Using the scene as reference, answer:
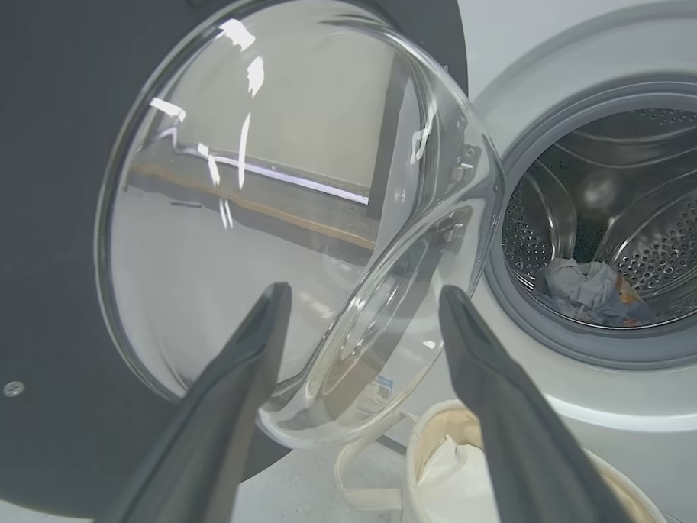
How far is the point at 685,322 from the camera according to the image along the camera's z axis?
402mm

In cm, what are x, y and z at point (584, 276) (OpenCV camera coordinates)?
(34.1, 2.1, 51.7)

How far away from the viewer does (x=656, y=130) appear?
56.7 cm

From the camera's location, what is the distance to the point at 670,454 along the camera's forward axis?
1.348ft

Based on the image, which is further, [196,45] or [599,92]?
[599,92]

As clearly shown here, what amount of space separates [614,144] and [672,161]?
97 mm

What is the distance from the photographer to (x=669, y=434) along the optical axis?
1.326ft

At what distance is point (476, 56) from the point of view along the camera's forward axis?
1.142 ft

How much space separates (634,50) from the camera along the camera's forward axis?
1.009 ft

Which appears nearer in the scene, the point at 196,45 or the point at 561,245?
the point at 196,45

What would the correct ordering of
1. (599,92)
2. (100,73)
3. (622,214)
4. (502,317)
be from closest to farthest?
(100,73), (599,92), (502,317), (622,214)

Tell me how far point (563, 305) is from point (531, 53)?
1.143 ft

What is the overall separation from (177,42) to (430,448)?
0.49 m

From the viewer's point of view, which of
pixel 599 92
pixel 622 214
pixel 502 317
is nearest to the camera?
pixel 599 92

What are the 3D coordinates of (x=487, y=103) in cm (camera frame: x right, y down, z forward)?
(14.2, -16.3, 37.0)

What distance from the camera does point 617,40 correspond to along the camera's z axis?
311 mm

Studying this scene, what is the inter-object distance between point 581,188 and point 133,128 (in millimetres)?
705

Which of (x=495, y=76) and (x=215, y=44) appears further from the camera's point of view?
(x=495, y=76)

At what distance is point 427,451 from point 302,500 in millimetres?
196

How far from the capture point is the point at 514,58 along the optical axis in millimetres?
338

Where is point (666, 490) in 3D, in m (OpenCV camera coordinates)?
(0.394, 0.286, 0.428)

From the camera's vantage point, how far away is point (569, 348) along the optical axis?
0.44m

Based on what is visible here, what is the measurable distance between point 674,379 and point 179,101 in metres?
0.54
